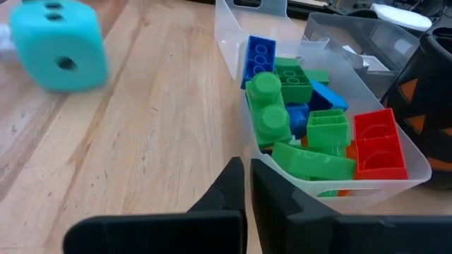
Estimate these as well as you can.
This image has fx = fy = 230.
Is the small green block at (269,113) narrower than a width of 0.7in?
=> No.
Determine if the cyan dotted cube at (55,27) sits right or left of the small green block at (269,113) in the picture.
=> Left.
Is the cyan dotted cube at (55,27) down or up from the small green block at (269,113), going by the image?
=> Up.
